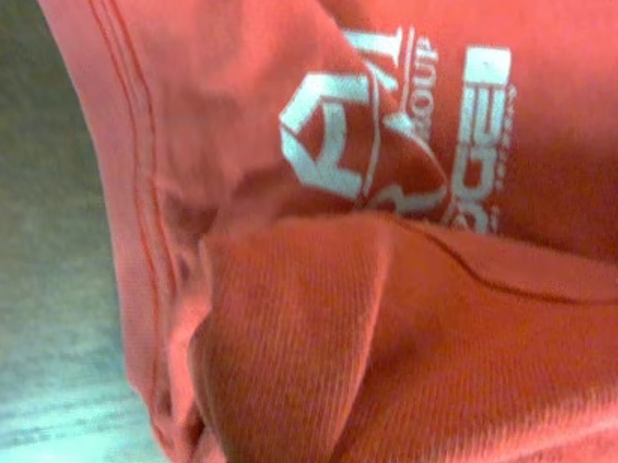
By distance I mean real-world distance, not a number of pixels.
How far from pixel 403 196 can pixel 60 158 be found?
0.115 meters

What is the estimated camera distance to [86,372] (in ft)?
0.583

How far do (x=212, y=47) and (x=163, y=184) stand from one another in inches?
1.83

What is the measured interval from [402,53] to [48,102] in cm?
11.6

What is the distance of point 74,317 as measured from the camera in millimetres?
173

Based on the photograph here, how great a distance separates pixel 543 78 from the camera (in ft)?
0.535

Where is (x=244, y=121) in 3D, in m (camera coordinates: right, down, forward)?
(-0.021, -0.036, 0.159)

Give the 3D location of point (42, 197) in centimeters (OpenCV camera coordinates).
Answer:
(-9.1, -1.1, 16.4)

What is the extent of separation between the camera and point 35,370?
0.177 metres

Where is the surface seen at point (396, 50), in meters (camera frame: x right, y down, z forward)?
(0.028, -0.058, 0.158)

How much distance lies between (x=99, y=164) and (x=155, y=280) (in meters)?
0.043

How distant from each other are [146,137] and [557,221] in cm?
14.4

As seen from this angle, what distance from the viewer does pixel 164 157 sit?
0.161 metres

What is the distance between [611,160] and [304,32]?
4.49 inches

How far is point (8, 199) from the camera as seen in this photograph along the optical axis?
0.538 feet

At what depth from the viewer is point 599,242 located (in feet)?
0.576

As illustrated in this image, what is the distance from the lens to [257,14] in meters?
0.151

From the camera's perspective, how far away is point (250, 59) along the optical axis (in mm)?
154
